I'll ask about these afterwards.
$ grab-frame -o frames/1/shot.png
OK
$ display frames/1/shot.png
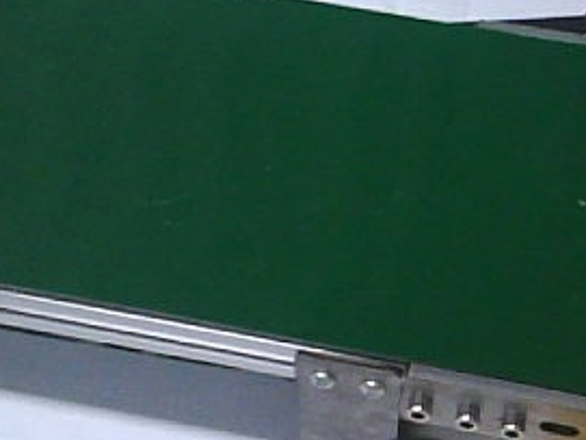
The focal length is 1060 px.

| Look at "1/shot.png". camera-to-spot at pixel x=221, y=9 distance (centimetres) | 41.0 |
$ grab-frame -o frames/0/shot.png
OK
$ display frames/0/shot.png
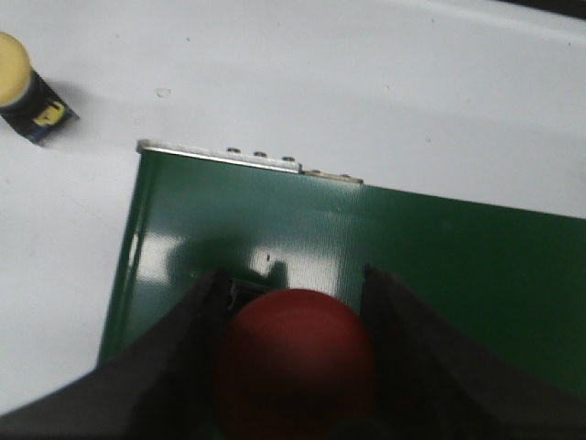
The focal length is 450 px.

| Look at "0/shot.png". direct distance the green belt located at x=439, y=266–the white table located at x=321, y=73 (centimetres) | 15.3 |
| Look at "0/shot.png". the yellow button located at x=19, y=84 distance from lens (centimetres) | 20.9 |
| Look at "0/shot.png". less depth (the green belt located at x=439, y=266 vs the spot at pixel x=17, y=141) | green belt located at x=439, y=266 |
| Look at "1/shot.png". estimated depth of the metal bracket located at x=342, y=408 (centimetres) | 33.9 |
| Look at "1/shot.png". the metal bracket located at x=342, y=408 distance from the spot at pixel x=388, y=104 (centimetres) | 11.0 |
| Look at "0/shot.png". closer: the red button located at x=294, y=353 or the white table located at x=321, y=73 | red button |
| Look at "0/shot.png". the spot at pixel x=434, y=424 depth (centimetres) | 7.7 |
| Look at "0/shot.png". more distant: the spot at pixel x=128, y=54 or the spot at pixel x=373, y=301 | spot at pixel x=128, y=54 |
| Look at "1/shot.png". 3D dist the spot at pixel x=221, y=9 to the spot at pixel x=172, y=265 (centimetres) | 11.8 |
